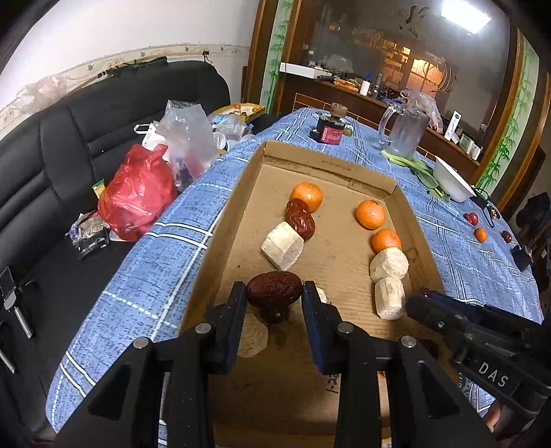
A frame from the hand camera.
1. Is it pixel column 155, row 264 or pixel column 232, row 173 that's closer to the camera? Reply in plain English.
Pixel column 155, row 264, by the look of it.
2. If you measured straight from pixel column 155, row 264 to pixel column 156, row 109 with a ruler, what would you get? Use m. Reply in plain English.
The distance is about 0.924 m.
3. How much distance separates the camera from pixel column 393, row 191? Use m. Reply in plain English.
I'd estimate 0.276 m.
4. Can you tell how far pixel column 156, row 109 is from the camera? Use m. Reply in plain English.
Somewhere near 0.726 m.
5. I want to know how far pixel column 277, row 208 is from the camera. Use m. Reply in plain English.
0.227 m.
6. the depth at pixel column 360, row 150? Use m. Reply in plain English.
Estimated at 0.422 m.
